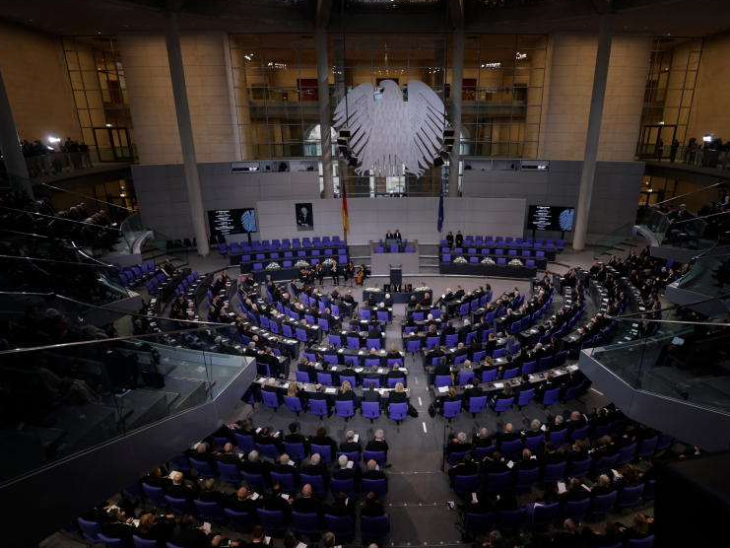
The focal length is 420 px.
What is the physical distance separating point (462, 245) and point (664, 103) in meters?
17.1

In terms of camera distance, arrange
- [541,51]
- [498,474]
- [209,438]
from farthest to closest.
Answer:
[541,51], [209,438], [498,474]

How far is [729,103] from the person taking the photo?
856 inches

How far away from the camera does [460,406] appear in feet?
32.3

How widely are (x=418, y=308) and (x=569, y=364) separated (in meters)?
5.93

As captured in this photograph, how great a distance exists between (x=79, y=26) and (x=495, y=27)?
21.2 meters

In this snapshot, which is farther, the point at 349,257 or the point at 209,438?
the point at 349,257

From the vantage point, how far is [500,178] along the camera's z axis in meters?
24.2

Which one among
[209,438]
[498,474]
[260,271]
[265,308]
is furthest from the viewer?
[260,271]

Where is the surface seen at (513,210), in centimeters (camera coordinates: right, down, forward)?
(837, -356, 2310)

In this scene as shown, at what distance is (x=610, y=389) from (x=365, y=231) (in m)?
17.9

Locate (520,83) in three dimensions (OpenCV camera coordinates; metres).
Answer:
(9.51, -11.58, 25.21)

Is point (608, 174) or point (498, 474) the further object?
point (608, 174)

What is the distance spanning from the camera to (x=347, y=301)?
16253mm

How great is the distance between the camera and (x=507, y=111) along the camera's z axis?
2525cm

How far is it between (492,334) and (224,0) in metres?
20.0

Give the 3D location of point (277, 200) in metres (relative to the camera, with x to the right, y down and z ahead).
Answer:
(-4.77, -4.05, 23.88)

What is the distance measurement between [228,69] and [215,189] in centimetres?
680

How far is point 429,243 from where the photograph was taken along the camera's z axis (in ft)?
79.4

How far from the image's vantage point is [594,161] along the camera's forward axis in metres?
20.9

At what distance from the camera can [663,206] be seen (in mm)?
18633

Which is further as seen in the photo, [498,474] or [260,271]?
[260,271]

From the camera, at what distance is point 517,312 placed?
1439 centimetres
